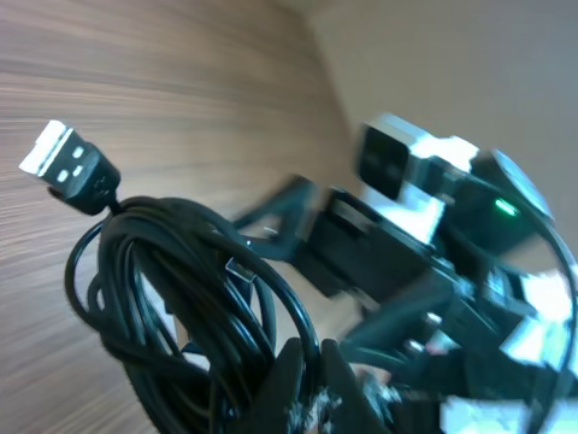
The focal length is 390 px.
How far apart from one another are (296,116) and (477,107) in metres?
0.417

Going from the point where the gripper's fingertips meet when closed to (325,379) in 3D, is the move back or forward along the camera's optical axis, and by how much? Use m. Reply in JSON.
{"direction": "back", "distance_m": 0.024}

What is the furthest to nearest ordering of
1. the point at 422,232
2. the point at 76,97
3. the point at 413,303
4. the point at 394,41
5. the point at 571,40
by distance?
the point at 394,41 > the point at 571,40 > the point at 76,97 > the point at 422,232 > the point at 413,303

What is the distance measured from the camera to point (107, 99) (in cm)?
41.7

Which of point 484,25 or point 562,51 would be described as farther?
point 484,25

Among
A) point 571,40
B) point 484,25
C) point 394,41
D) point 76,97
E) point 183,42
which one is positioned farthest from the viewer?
point 394,41

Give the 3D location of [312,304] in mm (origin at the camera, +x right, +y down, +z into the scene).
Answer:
(37, 134, 601)

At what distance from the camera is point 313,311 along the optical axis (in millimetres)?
595

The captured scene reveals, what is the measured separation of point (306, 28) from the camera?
3.042 feet

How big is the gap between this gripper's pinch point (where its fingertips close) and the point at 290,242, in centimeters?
18.7

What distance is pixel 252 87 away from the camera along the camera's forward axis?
0.650 meters

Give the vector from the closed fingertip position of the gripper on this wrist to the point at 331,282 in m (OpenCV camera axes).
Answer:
(0.025, 0.012, 0.178)

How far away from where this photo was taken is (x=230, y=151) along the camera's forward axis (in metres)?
0.554

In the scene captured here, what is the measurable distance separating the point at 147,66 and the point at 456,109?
2.204 ft

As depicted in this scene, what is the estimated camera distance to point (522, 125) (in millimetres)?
802

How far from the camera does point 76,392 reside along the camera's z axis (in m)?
0.310

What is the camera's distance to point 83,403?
312mm

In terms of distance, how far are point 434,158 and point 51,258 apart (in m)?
0.302

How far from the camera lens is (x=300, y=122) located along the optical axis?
0.755 m

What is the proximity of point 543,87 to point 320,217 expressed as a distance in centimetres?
75.2

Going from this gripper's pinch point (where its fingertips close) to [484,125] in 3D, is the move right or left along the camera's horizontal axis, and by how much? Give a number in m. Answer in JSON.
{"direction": "right", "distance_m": 0.428}

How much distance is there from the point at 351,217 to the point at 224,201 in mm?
274

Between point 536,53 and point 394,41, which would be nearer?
point 536,53

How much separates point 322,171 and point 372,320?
580 mm

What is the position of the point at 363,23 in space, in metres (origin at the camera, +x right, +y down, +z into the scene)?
(0.179, -0.467, 0.931)

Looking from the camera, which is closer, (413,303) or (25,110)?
(413,303)

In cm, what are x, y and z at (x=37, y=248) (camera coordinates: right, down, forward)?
(-19.8, 2.5, 32.0)
